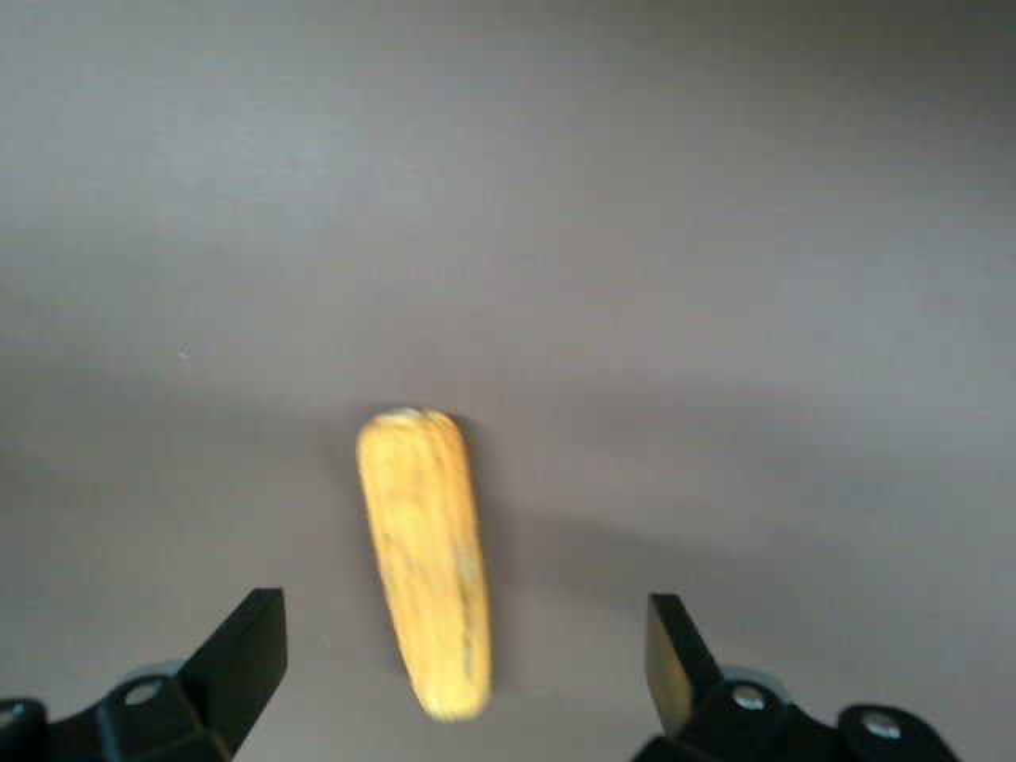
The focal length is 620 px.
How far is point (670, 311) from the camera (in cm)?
30.2
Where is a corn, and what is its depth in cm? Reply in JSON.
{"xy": [410, 451], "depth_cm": 27.7}
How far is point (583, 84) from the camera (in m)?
0.286
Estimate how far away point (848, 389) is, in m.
0.305
